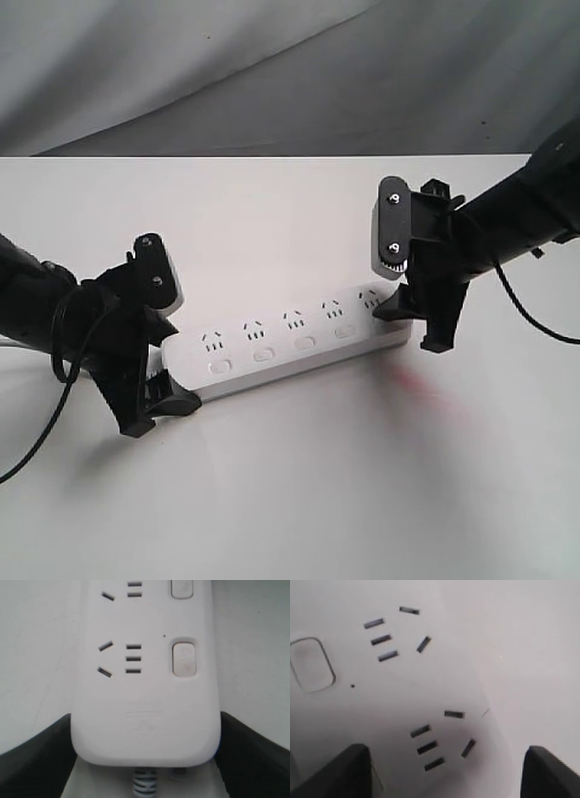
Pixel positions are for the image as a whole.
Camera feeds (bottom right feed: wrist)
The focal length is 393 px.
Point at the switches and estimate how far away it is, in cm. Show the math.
Position in the image: (311, 664)
Endpoints: (300, 640), (320, 689)
Apparent size = sqrt((320 - 300)^2 + (689 - 640)^2) = 53 px
True size: about 1.8 cm
Distance from the camera = focal length * true size / apparent size = 393 * 1.8 / 53 = 13.3 cm
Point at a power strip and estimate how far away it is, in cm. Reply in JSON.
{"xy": [428, 709], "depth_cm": 14.3}
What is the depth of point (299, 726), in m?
0.129
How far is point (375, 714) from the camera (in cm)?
13.7
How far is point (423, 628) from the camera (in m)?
0.148
